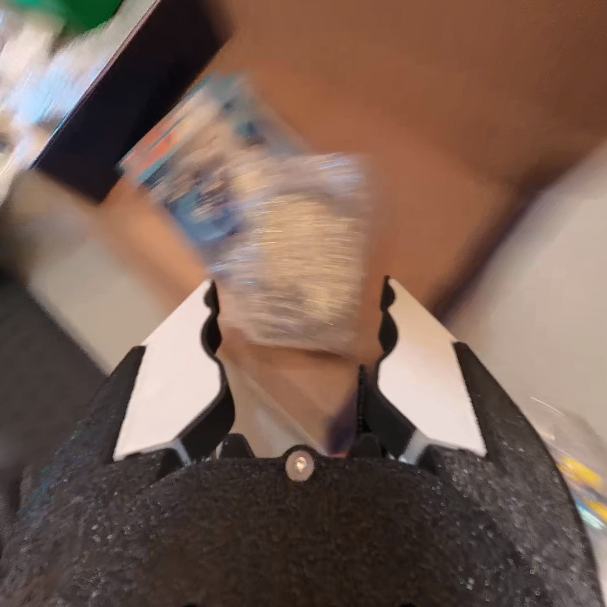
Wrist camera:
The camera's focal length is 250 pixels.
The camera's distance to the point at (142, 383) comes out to 7.3cm.
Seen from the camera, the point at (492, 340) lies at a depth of 18.1cm.
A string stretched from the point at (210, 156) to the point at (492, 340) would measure 27.8cm.
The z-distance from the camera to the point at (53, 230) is 26.9cm.
